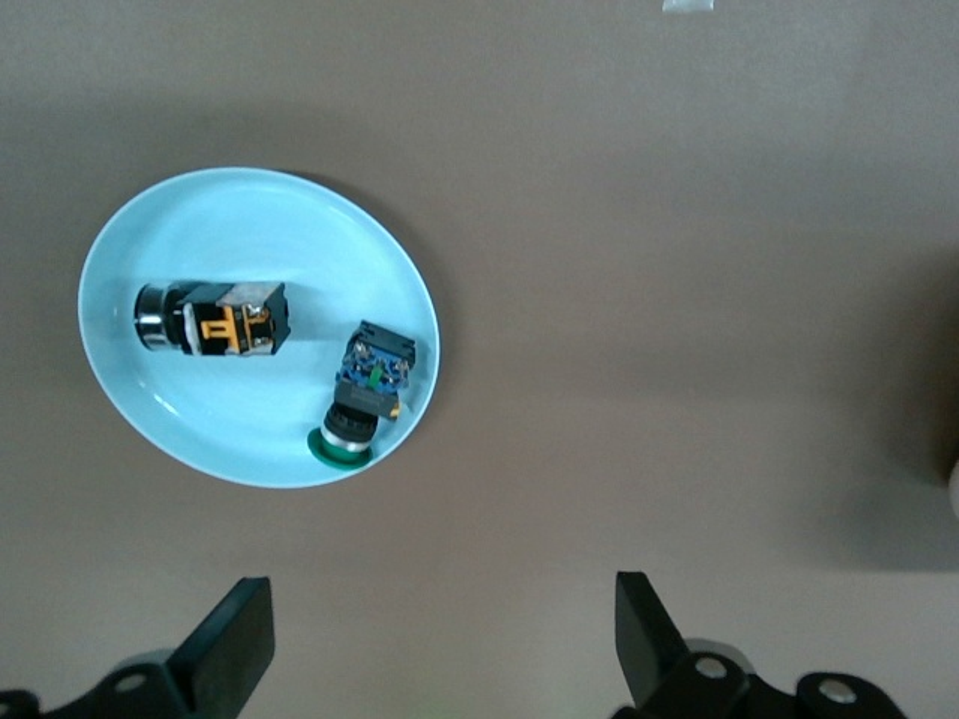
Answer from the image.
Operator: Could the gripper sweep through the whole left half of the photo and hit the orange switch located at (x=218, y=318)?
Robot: yes
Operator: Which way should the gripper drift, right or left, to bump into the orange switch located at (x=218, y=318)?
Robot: left
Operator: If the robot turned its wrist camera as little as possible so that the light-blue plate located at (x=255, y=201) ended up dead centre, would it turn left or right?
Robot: left
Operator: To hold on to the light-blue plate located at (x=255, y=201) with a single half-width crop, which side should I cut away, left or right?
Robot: right
